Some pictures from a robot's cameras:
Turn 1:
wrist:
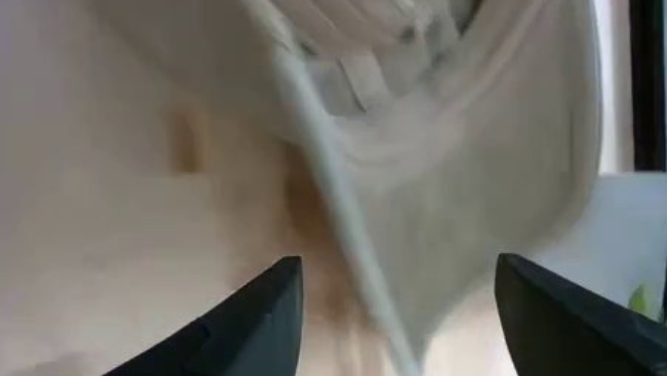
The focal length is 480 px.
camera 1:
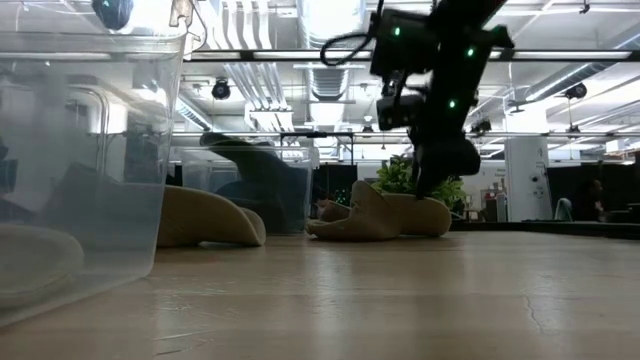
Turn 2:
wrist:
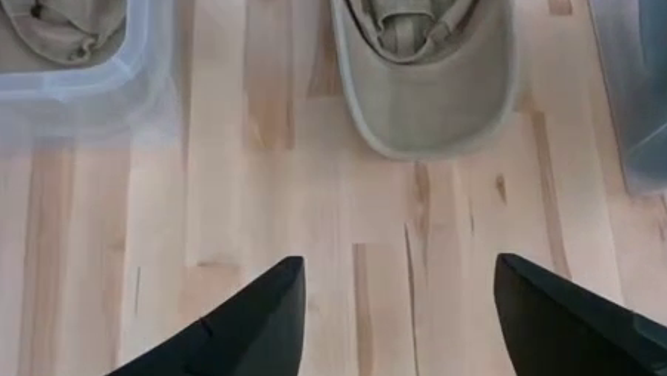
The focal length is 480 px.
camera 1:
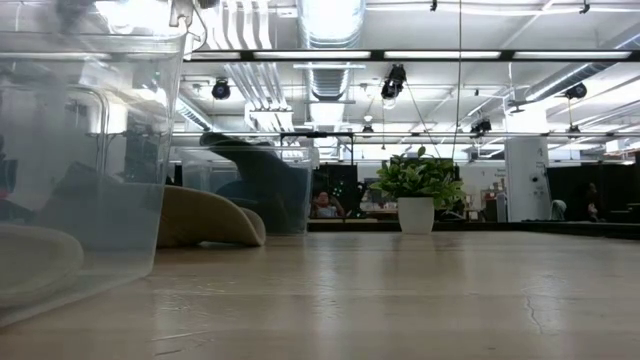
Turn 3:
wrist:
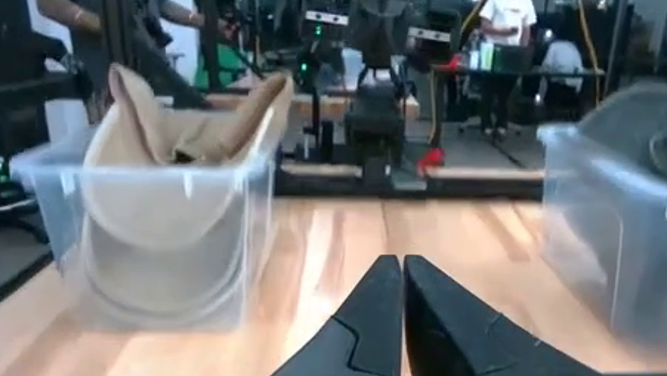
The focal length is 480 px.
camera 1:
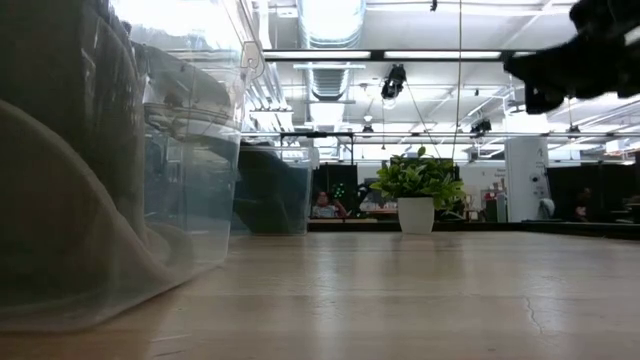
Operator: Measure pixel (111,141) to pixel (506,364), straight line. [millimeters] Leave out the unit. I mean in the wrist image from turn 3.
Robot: 446
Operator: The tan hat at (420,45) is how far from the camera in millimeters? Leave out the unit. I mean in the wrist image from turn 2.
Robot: 419
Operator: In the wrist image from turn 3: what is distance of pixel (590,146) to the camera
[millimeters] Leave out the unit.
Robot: 454
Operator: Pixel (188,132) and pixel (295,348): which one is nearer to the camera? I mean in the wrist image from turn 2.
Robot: pixel (295,348)
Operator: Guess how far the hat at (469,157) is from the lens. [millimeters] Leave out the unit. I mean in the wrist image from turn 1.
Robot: 219
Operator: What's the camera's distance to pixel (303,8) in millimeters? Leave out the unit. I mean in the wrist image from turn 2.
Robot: 441
